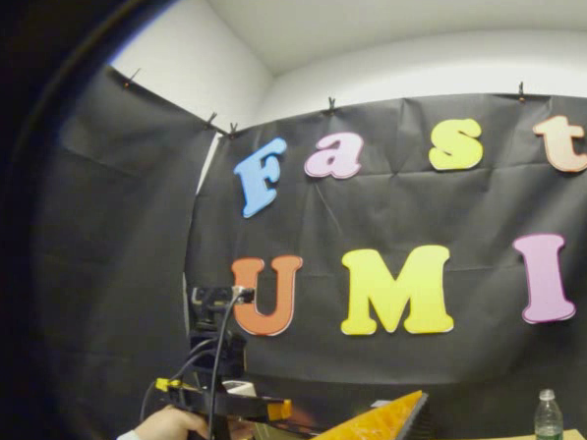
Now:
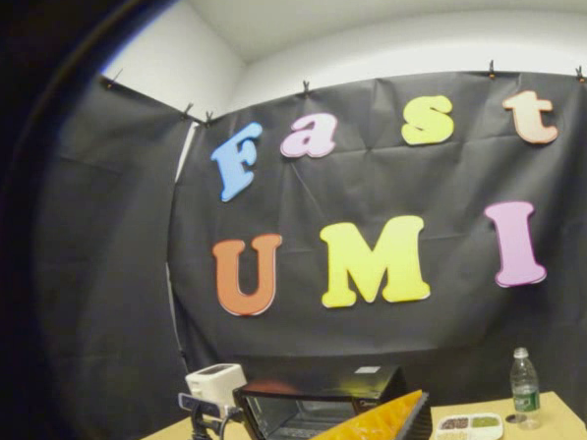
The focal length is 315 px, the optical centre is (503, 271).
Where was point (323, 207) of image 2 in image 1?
[347, 231]
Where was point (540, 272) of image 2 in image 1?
[569, 309]
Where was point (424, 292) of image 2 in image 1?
[447, 325]
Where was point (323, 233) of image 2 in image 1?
[346, 258]
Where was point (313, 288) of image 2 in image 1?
[332, 314]
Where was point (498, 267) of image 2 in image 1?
[526, 303]
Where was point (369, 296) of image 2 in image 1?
[390, 325]
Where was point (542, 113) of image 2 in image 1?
[573, 140]
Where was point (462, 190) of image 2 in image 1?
[490, 220]
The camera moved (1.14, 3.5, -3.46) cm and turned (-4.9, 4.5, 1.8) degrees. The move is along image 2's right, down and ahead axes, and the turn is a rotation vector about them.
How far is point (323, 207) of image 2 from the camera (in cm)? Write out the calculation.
In image 1: (347, 231)
Lens distortion: too large to triangulate
Estimated depth ≈ 93.2 cm
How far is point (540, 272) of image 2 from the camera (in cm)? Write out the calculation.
In image 1: (569, 309)
Lens distortion: small
With the camera's turn undone = (569, 309) rotated by (4.9, -4.5, -1.8) degrees = (544, 280)
Disparity in y = 280 - 272 = 8 px, too small to triangulate
Estimated depth ≈ 101.1 cm
